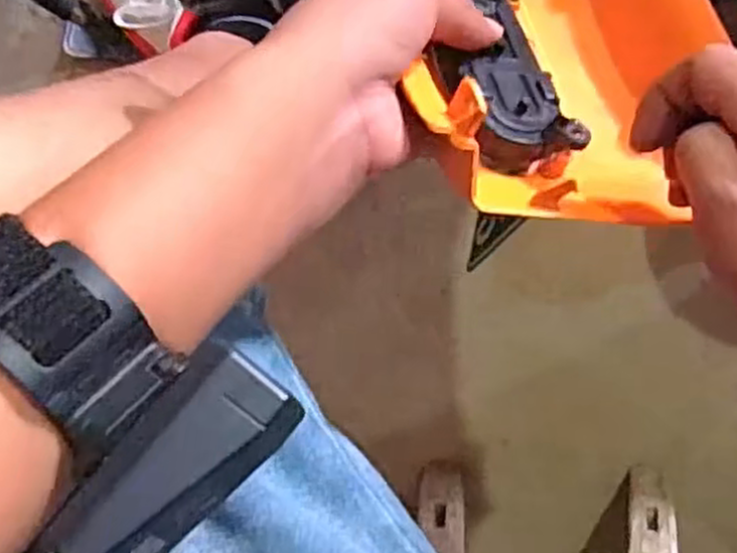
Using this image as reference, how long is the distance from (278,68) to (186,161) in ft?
0.144

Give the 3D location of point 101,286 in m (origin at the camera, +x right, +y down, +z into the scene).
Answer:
(-0.074, 0.002, 0.225)

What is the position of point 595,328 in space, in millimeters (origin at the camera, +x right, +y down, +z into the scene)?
(205, 47, 684)

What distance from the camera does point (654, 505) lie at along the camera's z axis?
2.016ft

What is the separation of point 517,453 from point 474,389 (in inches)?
2.89

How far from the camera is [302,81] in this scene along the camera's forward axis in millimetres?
259

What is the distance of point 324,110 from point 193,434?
114 millimetres

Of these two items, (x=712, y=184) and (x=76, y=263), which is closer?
(x=76, y=263)

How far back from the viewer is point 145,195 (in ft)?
0.784

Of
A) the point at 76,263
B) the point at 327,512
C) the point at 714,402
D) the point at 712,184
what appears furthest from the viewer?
the point at 714,402

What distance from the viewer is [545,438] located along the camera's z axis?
708mm

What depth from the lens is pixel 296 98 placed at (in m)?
0.259

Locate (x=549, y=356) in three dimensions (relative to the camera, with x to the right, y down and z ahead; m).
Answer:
(0.166, 0.072, 0.697)

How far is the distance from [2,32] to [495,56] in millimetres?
536

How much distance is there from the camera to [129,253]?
235 millimetres

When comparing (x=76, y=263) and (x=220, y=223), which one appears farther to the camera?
(x=220, y=223)

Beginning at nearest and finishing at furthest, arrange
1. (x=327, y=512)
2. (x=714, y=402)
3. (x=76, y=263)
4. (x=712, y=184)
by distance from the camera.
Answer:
(x=76, y=263) → (x=712, y=184) → (x=327, y=512) → (x=714, y=402)

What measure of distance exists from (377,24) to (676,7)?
0.594 feet

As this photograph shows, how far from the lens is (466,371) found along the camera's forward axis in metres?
0.698

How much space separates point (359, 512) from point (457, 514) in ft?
1.154

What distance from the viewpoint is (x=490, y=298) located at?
683mm

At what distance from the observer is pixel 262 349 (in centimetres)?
32.6
